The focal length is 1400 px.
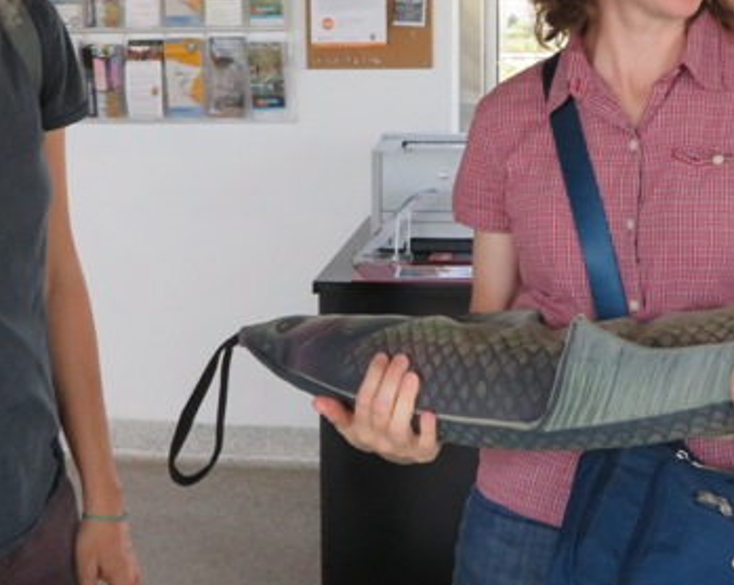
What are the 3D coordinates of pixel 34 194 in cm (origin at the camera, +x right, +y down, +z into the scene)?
(-35, -10, 146)

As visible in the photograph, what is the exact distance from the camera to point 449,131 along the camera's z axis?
441 cm

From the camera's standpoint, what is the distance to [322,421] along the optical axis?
373 cm

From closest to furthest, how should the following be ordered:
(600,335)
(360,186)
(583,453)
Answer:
(600,335) < (583,453) < (360,186)

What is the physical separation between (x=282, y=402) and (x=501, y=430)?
3.44m

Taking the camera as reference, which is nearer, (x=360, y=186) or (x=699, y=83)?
(x=699, y=83)

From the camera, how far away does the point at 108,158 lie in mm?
4652

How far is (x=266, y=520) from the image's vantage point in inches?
166

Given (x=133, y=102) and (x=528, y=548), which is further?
(x=133, y=102)

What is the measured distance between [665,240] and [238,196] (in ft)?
10.6

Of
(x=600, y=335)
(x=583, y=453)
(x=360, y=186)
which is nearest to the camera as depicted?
(x=600, y=335)

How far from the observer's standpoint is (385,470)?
3421 mm

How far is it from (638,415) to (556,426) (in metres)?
0.07

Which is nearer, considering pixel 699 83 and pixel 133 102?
pixel 699 83

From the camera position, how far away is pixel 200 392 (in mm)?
1379

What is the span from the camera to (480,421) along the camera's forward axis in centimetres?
128

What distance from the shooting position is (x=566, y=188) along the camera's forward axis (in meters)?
1.50

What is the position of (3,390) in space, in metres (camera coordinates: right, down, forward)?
(-0.37, 0.10, 1.42)

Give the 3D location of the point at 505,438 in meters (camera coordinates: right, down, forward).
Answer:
(0.13, 0.13, 1.29)

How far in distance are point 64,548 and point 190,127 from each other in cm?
312

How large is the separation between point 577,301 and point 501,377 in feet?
0.86

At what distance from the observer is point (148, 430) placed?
4.77m

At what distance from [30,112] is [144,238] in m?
3.21
